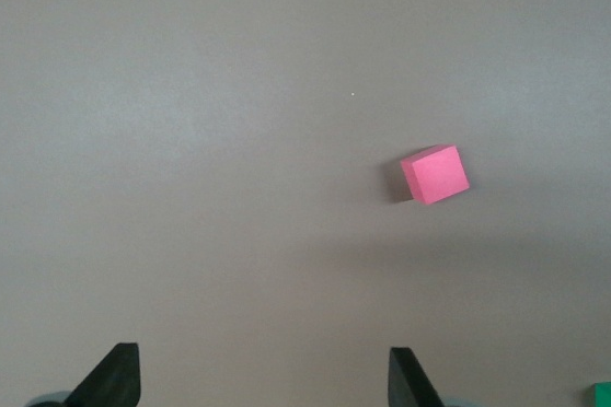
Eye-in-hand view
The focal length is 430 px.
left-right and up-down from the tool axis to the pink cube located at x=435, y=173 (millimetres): 192 to the right, 76 up
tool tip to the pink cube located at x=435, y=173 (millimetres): 435
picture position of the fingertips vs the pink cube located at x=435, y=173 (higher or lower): lower
